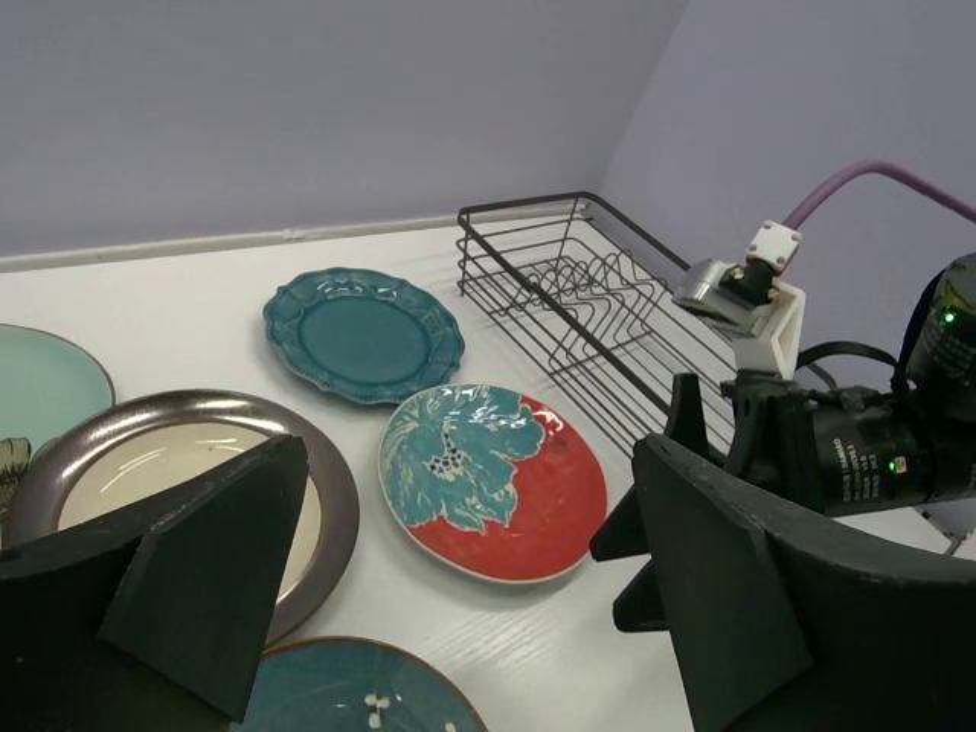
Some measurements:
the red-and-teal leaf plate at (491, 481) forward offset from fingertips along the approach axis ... 184 millimeters
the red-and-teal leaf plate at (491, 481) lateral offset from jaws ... right 6 millimeters
